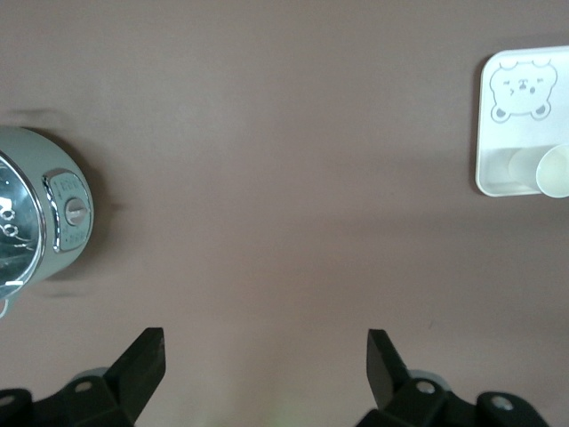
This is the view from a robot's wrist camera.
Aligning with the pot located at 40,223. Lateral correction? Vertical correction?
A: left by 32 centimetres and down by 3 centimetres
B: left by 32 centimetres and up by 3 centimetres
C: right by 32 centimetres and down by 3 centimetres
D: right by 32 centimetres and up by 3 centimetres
B
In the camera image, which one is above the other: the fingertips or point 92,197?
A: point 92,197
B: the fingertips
A
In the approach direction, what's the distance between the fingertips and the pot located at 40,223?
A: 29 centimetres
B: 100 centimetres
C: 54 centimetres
A
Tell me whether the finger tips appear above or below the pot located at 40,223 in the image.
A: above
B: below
B
